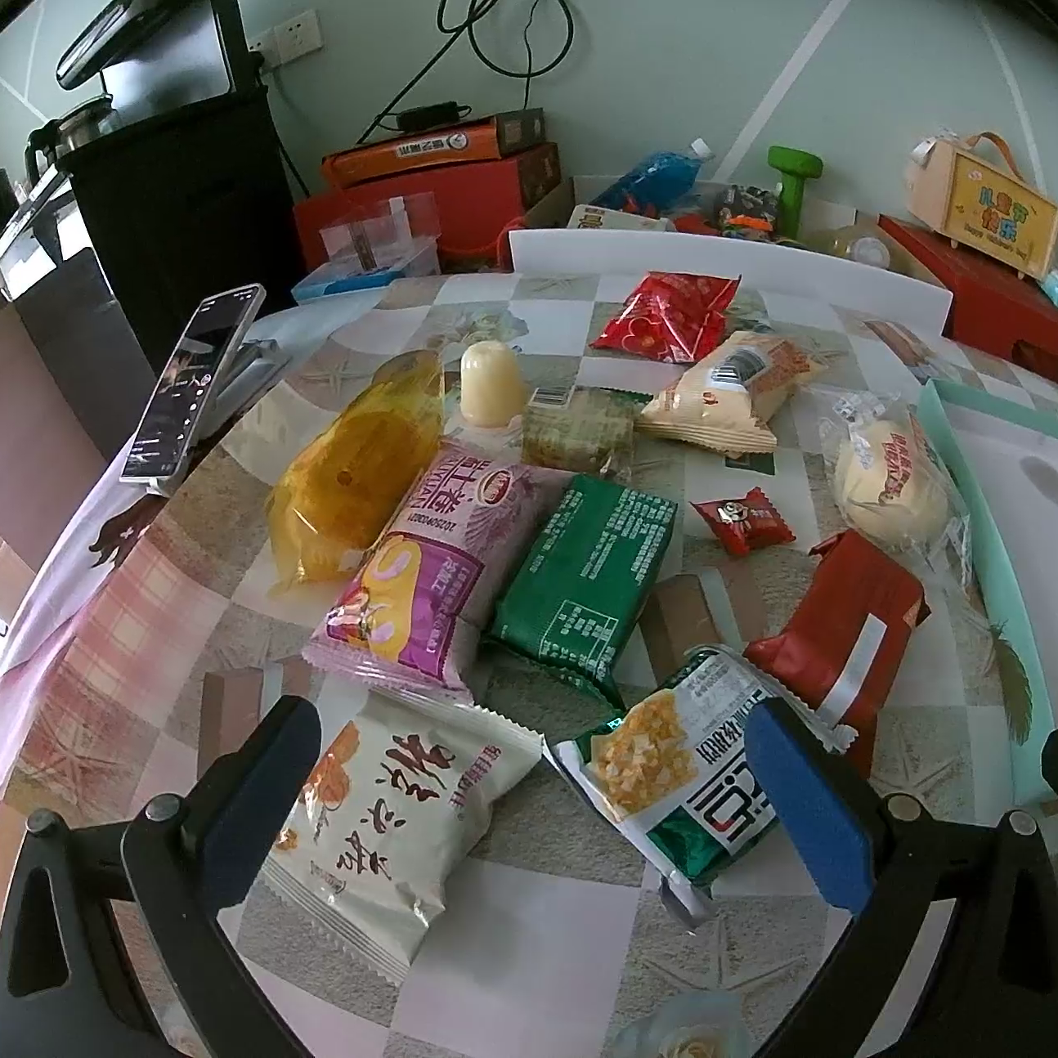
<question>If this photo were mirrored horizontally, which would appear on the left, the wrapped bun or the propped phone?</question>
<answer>the wrapped bun</answer>
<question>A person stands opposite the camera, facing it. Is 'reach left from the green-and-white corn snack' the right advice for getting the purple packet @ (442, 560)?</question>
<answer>no</answer>
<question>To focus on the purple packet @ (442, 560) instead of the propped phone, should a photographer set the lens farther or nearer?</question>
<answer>nearer</answer>
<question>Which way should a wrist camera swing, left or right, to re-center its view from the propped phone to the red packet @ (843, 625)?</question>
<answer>right</answer>
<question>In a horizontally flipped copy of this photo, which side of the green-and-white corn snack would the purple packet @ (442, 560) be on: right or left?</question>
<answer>right</answer>
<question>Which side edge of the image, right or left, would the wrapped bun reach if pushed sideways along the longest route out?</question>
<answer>left</answer>
